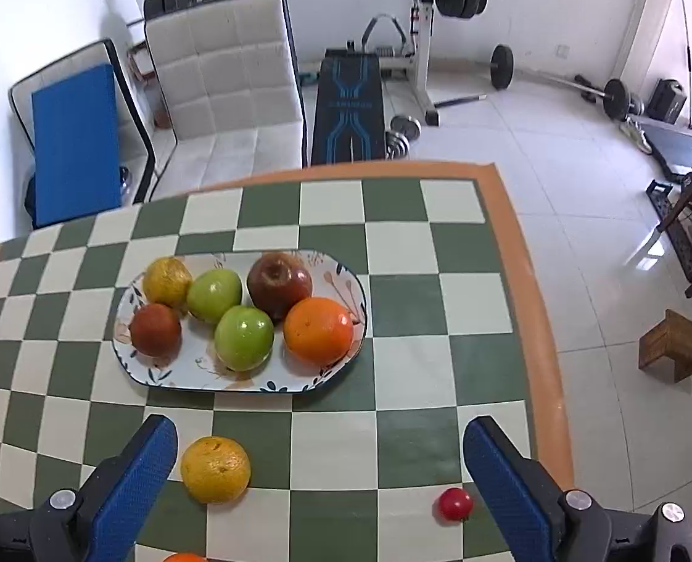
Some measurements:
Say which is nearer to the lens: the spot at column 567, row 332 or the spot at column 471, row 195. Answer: spot at column 471, row 195
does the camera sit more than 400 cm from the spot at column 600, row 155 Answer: no
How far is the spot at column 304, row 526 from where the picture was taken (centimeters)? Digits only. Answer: 29.4
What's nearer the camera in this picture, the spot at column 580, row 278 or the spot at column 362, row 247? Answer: spot at column 362, row 247
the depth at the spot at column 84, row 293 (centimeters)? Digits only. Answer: 43.1
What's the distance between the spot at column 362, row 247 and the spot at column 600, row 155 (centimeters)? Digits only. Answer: 203.4
